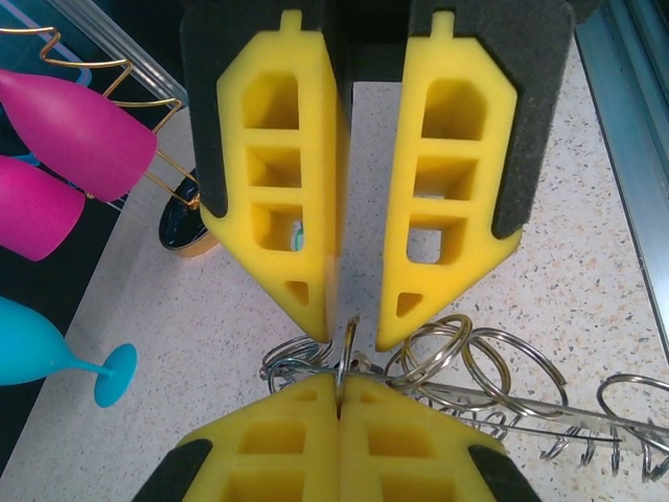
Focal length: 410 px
> How far from the camera would you say pixel (337,80) is? Tell me briefly.
About 8.6 centimetres.
> Is it pixel (76,482) or pixel (338,75) that's closer to the camera? Tell me briefly.
Pixel (338,75), it seems.
> What is the direct line distance between pixel (81,364) and pixel (130,304)? Tell me briefly.
Best guess: 10.8 centimetres.
> I'm trying to figure out if pixel (508,117) or pixel (227,310) is closer to the camera. Which? Answer in a sentence.
Pixel (508,117) sits closer.
> distance camera pixel (130,304)
Answer in a sentence.
Pixel (130,304) sits about 54.3 centimetres away.
